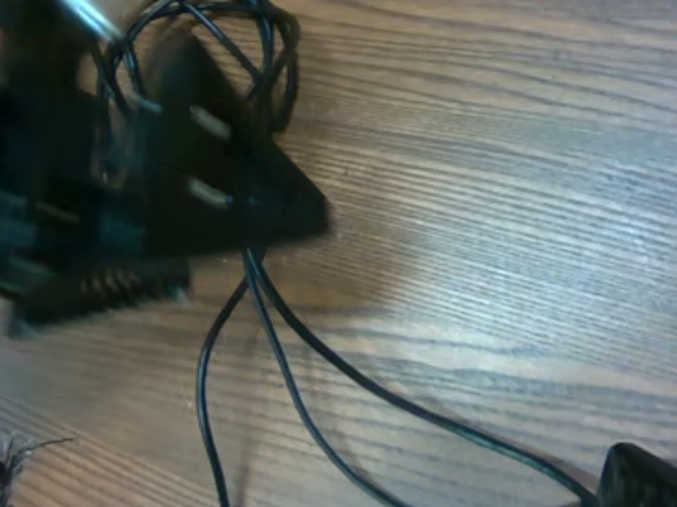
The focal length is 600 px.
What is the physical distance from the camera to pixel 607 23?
29.2 centimetres

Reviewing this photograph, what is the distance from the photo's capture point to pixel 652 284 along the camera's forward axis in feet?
0.888

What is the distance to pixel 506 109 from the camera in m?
0.301

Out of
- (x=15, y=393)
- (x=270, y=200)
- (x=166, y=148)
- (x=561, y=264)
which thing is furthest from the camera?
(x=15, y=393)

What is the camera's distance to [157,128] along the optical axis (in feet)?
0.551

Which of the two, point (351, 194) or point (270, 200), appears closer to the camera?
point (270, 200)

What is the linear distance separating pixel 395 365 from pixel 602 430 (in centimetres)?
9.6

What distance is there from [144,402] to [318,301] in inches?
4.76

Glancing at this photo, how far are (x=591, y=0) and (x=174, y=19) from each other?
9.49 inches

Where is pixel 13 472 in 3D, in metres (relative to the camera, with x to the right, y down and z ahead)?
(-0.204, 0.138, 0.364)

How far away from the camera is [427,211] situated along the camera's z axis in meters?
0.306

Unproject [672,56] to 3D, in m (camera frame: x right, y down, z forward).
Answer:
(0.154, -0.091, 0.281)

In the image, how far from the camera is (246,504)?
1.031ft

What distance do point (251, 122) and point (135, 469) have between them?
0.238m

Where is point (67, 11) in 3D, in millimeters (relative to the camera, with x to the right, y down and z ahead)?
(-89, -79, 191)

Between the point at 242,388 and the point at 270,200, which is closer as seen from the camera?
the point at 270,200

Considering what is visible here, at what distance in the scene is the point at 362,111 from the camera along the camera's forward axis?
0.325 m

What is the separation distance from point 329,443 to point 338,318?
6.4cm

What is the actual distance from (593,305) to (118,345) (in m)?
0.261

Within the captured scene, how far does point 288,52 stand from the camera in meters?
0.345

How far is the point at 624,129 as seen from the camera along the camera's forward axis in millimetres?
283

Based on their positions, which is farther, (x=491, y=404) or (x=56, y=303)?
(x=491, y=404)

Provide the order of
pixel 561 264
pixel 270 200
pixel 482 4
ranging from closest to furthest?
pixel 270 200 → pixel 561 264 → pixel 482 4
